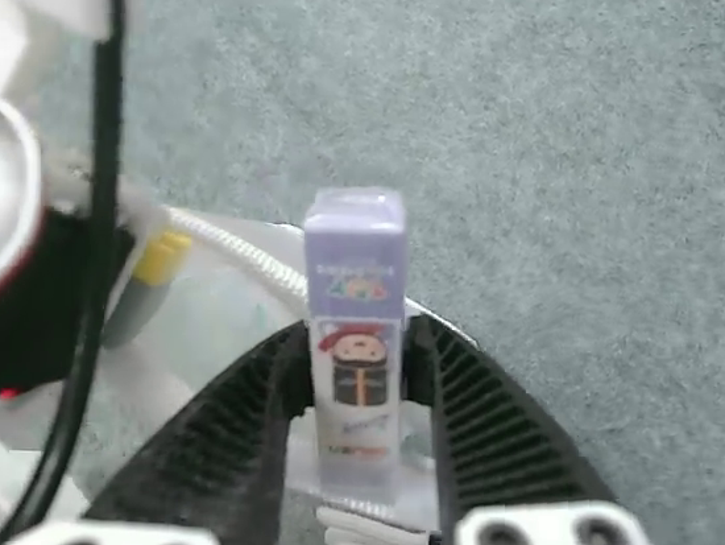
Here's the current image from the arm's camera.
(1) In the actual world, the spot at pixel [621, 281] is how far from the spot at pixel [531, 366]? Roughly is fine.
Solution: 7 cm.
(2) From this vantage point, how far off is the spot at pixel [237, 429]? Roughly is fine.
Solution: 10 cm.
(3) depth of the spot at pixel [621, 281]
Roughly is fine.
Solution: 33 cm.
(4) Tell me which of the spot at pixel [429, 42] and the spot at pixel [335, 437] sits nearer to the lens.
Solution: The spot at pixel [335, 437].
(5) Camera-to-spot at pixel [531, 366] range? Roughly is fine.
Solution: 32 cm.
